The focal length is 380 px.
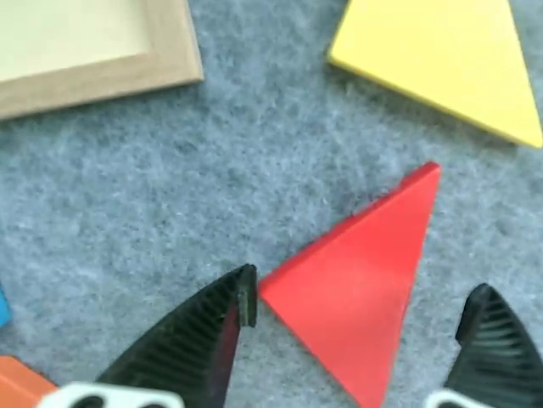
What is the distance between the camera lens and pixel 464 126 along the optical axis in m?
0.116

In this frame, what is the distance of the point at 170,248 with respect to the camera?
125mm

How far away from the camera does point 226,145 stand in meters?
0.117

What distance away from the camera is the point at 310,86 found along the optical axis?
11.3 centimetres

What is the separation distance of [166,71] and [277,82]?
0.102 feet

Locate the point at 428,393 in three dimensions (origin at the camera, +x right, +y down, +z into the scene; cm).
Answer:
(5.4, 6.9, 14.1)

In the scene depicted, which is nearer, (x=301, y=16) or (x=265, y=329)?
(x=301, y=16)

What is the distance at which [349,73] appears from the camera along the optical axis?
0.367 ft

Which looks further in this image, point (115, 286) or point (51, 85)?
point (115, 286)

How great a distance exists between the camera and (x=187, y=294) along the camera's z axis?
130mm

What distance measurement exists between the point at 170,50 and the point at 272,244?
0.064m

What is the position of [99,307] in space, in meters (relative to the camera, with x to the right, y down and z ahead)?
(-0.062, 0.035, 0.131)

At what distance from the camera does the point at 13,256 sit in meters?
0.126

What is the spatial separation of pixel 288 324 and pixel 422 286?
4.7 cm

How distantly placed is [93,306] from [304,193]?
0.266 ft

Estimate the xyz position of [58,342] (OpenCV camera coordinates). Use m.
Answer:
(-0.078, 0.048, 0.135)

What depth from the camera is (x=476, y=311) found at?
0.098m

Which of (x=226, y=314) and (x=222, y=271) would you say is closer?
(x=226, y=314)

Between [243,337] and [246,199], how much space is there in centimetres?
5.0

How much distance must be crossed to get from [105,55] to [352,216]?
8.5 cm

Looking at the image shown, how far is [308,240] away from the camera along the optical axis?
12.5 centimetres
